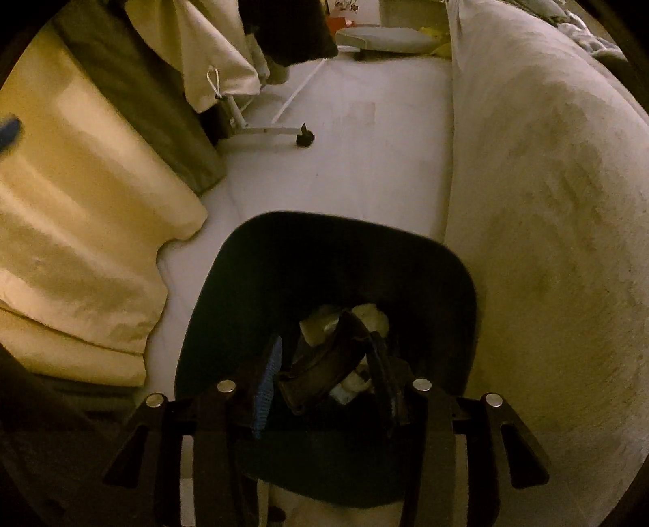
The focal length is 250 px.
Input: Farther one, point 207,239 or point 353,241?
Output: Point 207,239.
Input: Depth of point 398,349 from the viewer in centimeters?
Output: 36.1 centimetres.
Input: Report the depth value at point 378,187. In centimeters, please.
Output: 52.9 centimetres.
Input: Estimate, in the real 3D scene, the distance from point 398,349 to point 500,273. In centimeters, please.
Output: 24.9 centimetres.
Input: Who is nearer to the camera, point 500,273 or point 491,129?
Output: Point 500,273.
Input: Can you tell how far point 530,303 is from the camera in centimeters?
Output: 10.0 centimetres.
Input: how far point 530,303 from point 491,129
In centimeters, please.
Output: 23.3 centimetres.
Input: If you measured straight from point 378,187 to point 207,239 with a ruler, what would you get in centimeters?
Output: 42.6 centimetres.
